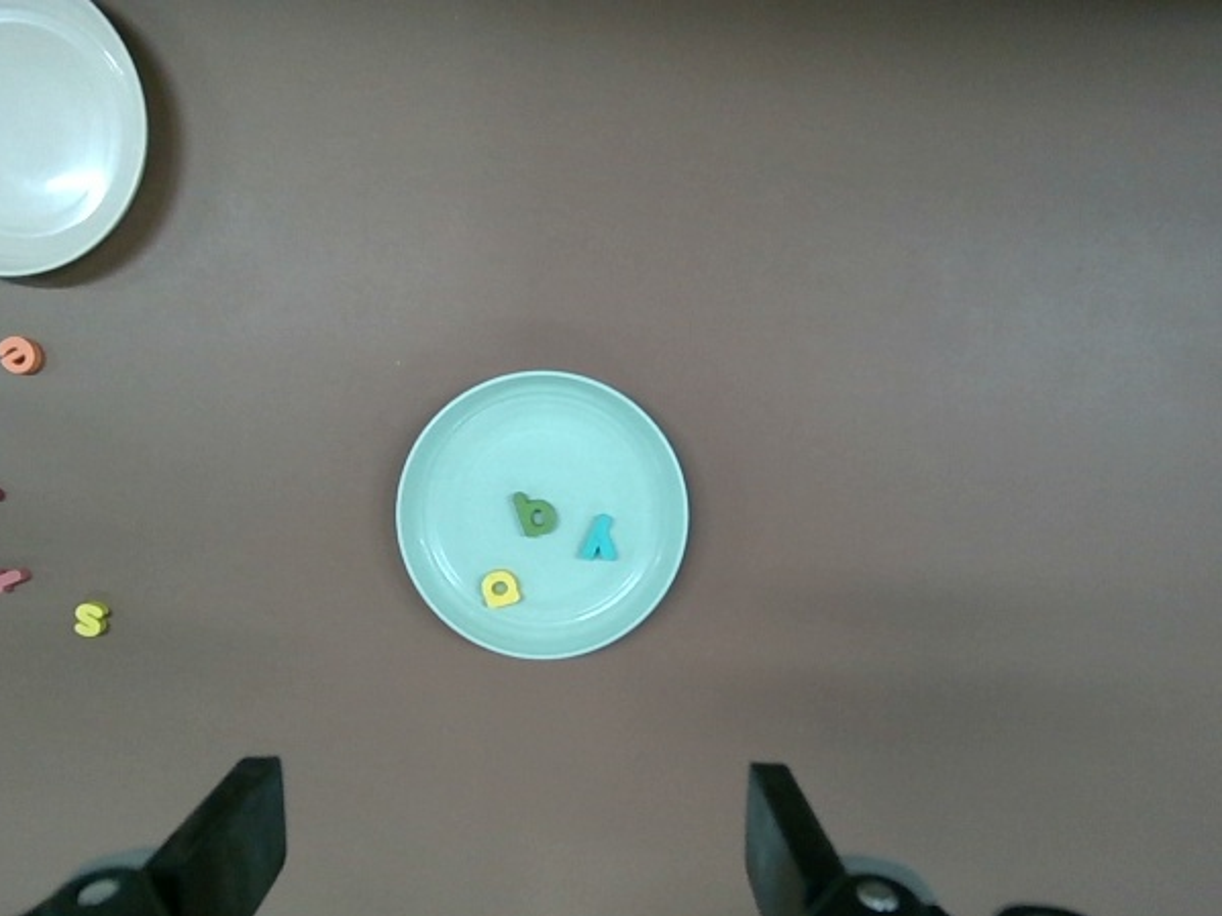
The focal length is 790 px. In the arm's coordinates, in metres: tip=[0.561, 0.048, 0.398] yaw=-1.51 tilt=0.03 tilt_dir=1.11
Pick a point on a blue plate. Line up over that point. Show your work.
Blue plate: pixel (562, 439)
Spot straight below the gripper: (569, 521)
Error right in the picture: about -0.005 m
Error up in the picture: about 0.057 m
Picture right, in the arm's axes = (cos(yaw), sin(yaw)) = (cos(-1.51), sin(-1.51)) = (0.061, -0.998)
Picture up, in the arm's axes = (-sin(yaw), cos(yaw)) = (0.998, 0.061)
Move = error right * picture right + error up * picture up = -0.005 * (0.061, -0.998) + 0.057 * (0.998, 0.061) = (0.057, 0.008) m
Goal = tip + move = (0.561, 0.048) + (0.057, 0.008) = (0.618, 0.056) m
Distance to move = sqrt(0.057^2 + 0.008^2) = 0.058 m
Lined up before moving (within 0.02 m)? 0.058 >= 0.02, so no
